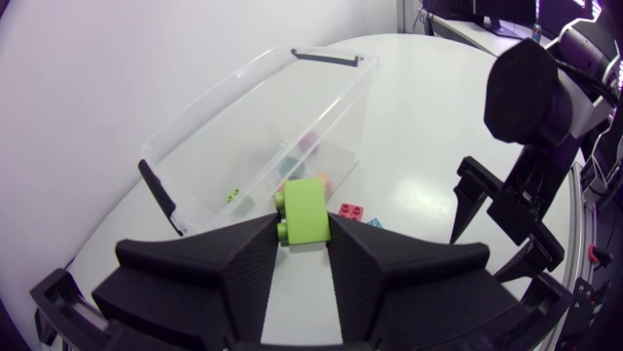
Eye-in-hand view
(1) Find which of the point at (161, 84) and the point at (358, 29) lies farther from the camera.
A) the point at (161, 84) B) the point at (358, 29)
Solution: B
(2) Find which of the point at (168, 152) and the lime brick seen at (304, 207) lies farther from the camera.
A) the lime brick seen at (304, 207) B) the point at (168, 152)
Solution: B
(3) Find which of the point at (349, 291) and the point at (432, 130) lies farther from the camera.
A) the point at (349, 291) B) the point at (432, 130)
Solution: B
